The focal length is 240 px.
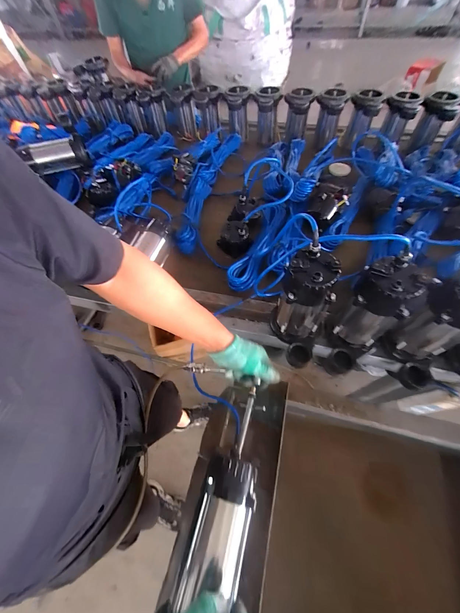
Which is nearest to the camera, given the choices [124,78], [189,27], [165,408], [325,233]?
[165,408]

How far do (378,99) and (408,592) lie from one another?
1.45 m

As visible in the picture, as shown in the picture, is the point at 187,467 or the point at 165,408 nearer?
the point at 165,408

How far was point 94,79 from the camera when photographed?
1092 millimetres

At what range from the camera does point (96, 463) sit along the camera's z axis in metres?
0.31

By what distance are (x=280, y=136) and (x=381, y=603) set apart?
160.3cm

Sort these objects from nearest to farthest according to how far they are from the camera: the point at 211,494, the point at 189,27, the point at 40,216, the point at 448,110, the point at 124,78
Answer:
1. the point at 40,216
2. the point at 211,494
3. the point at 448,110
4. the point at 189,27
5. the point at 124,78

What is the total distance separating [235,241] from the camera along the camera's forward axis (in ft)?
2.35

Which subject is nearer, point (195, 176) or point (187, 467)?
point (195, 176)

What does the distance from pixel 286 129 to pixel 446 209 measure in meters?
0.74

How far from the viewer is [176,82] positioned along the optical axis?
1.07m

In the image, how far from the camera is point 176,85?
41.64 inches

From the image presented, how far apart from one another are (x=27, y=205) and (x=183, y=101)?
1150 mm

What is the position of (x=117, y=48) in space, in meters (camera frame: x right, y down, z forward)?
(-0.538, -1.236, 1.142)

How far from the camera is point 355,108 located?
0.91 m

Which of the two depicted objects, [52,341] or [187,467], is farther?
[187,467]

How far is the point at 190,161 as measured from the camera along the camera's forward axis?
3.015 feet

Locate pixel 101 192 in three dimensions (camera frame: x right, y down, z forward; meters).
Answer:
(-0.454, -0.400, 0.841)

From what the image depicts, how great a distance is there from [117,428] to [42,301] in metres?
0.24

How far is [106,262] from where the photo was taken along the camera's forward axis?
333 mm

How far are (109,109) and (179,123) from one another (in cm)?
38.7

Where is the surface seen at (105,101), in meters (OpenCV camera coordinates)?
(-0.602, -0.995, 1.158)

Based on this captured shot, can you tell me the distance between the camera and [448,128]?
2.907ft
